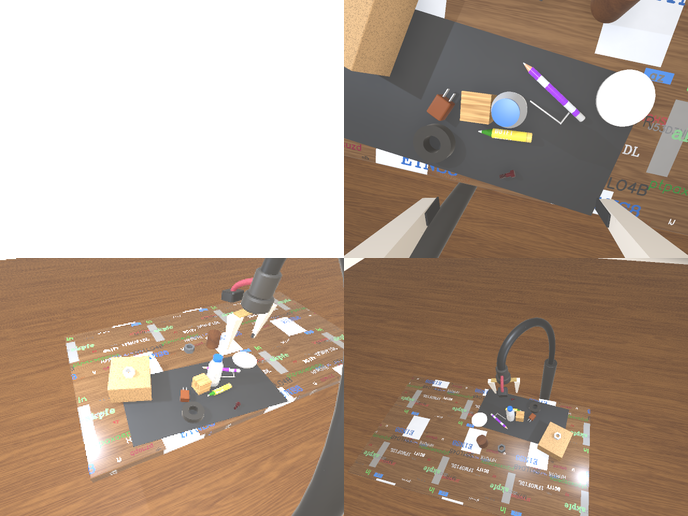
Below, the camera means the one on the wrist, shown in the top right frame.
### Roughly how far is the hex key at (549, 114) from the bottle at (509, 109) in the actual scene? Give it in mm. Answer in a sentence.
A straight line from the hex key at (549, 114) to the bottle at (509, 109) would be 128 millimetres long.

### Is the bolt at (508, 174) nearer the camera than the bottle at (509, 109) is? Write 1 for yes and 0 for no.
0

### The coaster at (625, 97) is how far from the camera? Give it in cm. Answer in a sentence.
The z-distance from the camera to the coaster at (625, 97) is 26.7 centimetres.

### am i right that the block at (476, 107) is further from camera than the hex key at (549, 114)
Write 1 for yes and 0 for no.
0

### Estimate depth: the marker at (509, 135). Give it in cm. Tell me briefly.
The depth of the marker at (509, 135) is 27.8 centimetres.

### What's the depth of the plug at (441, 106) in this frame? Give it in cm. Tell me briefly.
The depth of the plug at (441, 106) is 27.2 centimetres.

